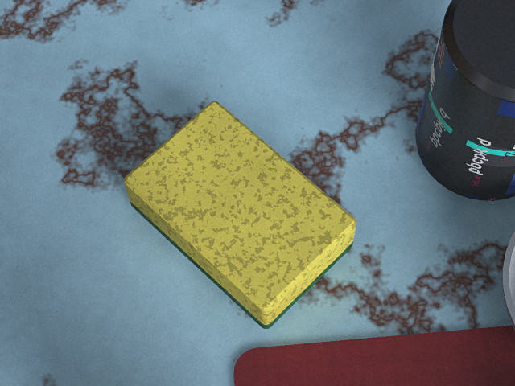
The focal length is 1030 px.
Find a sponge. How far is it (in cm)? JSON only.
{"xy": [241, 213], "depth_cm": 51.9}
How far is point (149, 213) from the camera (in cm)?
53.6
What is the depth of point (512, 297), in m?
0.504
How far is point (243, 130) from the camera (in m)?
0.540
